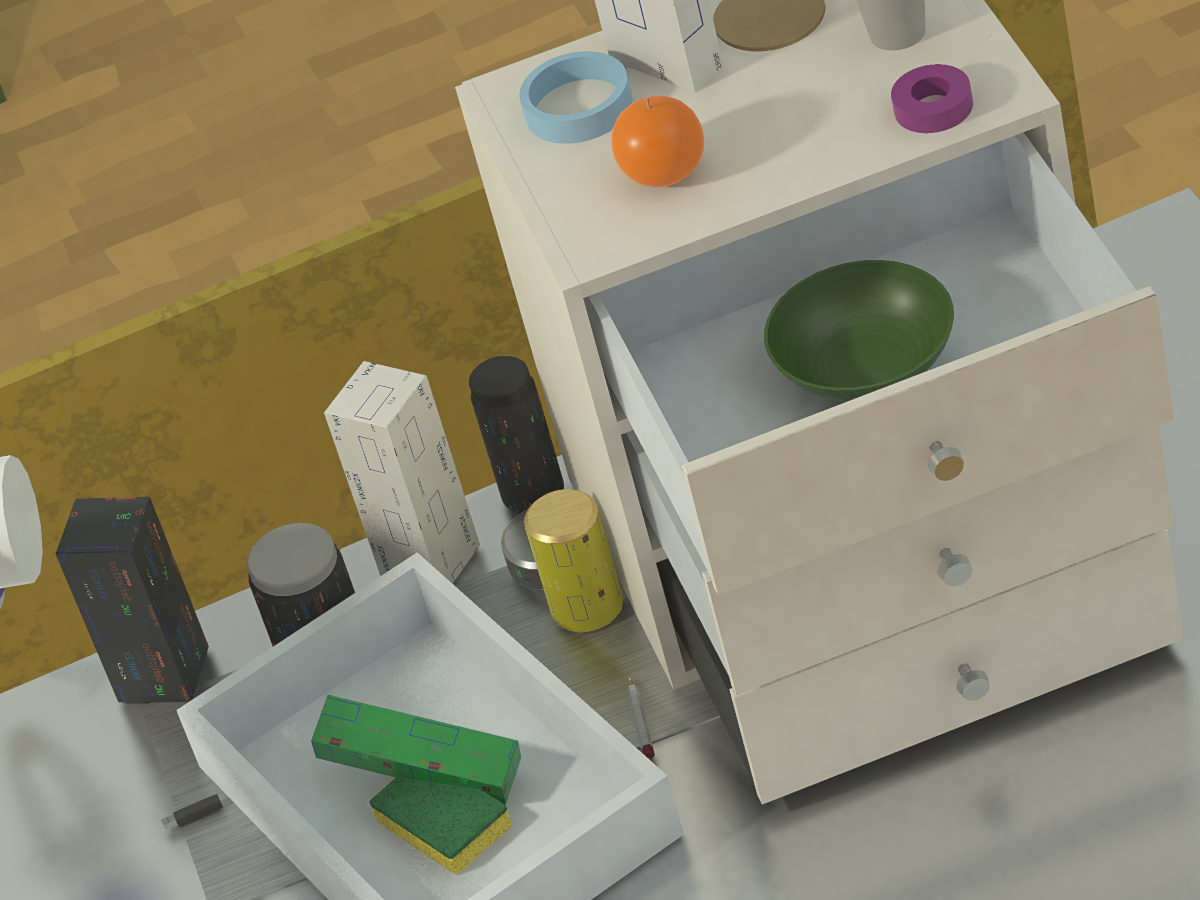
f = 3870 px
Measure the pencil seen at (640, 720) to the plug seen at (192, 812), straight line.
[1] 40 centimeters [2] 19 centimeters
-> 1
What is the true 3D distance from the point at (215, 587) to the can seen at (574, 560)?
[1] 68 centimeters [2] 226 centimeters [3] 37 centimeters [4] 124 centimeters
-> 1
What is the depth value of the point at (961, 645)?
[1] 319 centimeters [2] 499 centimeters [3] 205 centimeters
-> 1
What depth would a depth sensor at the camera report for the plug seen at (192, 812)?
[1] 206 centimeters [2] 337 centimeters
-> 2
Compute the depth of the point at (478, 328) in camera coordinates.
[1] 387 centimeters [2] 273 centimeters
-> 1
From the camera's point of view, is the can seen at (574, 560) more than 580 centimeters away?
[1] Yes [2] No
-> 2
